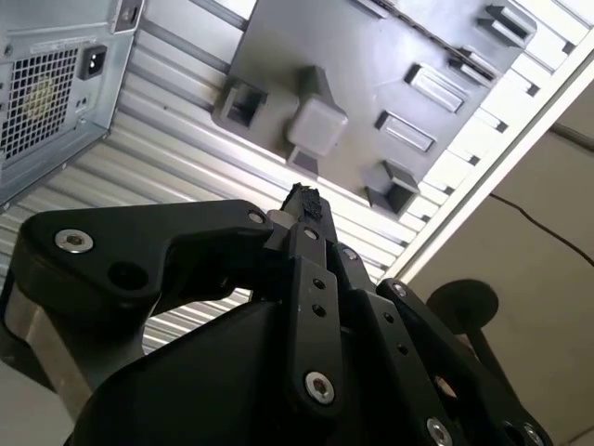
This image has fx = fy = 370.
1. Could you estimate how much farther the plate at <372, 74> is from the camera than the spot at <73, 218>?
0.250 m.
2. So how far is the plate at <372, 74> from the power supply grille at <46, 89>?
0.252 m.
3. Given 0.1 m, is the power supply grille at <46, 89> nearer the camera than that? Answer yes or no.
No.
